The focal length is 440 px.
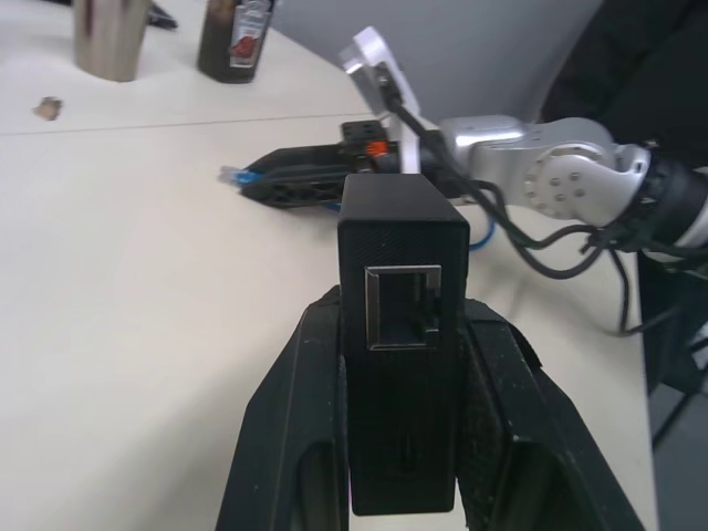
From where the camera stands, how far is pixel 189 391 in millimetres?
164

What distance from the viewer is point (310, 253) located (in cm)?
26.5

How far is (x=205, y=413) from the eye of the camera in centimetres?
15.9

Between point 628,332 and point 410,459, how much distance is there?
0.355 meters

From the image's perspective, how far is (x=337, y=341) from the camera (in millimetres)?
76

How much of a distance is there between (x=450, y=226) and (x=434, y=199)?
0.016 metres

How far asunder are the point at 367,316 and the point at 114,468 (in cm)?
11.1

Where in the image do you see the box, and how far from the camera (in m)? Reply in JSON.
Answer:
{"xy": [403, 343], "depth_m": 0.072}

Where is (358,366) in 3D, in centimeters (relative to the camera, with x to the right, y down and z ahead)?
(0.1, 1.6, 7.2)

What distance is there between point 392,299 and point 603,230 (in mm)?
270

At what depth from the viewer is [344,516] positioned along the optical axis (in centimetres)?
6.3

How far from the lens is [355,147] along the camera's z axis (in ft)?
0.892

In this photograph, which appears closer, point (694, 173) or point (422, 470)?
point (422, 470)

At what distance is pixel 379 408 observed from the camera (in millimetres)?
74

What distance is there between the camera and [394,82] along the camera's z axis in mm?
249

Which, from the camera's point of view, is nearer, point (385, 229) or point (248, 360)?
point (385, 229)

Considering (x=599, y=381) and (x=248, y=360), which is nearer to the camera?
(x=248, y=360)

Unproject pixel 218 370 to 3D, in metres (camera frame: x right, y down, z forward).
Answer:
(-0.054, 0.041, 0.176)
